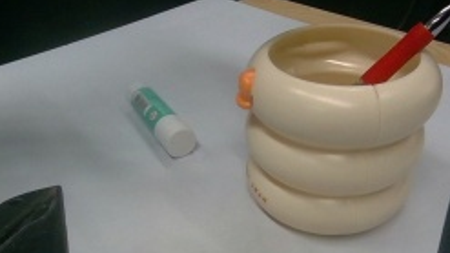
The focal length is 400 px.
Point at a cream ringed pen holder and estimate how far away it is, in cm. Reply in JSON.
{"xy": [332, 130], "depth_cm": 18.4}
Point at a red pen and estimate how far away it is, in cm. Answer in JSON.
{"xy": [425, 31], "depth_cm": 19.3}
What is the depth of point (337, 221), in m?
0.223
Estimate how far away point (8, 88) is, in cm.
42.8
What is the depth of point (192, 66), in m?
0.434
